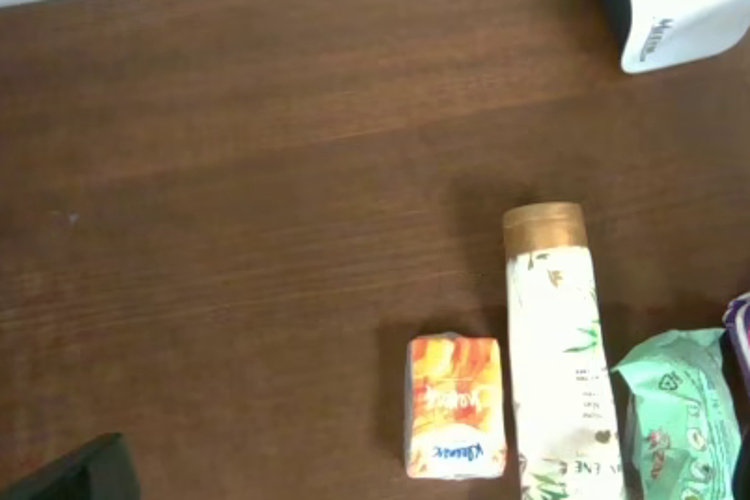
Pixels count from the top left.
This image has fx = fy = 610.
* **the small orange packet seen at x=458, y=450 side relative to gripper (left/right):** right
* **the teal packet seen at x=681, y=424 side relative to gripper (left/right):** right
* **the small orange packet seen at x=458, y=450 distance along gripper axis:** 17.9 cm
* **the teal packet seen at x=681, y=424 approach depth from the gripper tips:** 17.0 cm
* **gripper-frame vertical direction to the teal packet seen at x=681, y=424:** down
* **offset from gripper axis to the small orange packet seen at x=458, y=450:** 1.0 cm to the right, 17.3 cm down
